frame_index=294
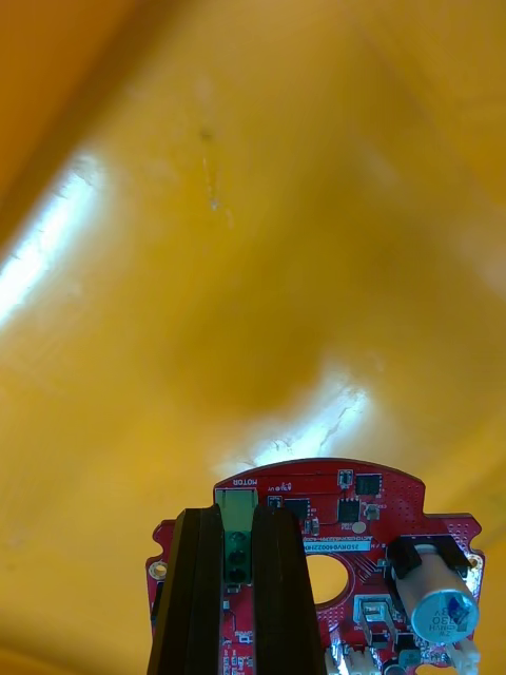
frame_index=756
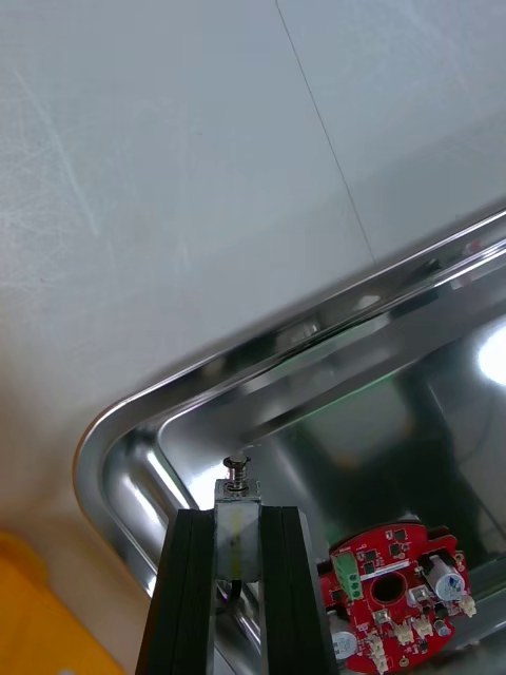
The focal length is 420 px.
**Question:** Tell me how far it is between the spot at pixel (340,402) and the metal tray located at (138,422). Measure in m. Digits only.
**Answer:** 0.095

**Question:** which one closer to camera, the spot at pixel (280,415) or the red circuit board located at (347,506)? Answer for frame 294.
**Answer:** red circuit board located at (347,506)

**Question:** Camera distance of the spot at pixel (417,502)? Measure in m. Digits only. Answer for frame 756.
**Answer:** 0.222

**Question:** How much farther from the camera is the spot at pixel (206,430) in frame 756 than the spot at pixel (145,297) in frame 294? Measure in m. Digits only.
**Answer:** 0.053

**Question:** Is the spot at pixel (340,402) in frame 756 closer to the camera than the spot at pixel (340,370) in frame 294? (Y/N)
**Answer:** N

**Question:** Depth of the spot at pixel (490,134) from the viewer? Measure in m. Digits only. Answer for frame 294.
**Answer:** 0.131

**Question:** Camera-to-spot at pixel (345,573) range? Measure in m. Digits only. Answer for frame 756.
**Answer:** 0.212

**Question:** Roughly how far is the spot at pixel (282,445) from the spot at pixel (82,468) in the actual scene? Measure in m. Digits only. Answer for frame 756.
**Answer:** 0.092

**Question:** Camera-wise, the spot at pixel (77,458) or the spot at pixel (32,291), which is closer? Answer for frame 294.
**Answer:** spot at pixel (32,291)

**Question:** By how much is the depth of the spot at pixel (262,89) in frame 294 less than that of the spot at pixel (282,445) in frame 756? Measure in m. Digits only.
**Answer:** 0.081

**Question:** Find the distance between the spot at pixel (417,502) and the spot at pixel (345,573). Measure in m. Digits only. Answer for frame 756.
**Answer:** 0.054

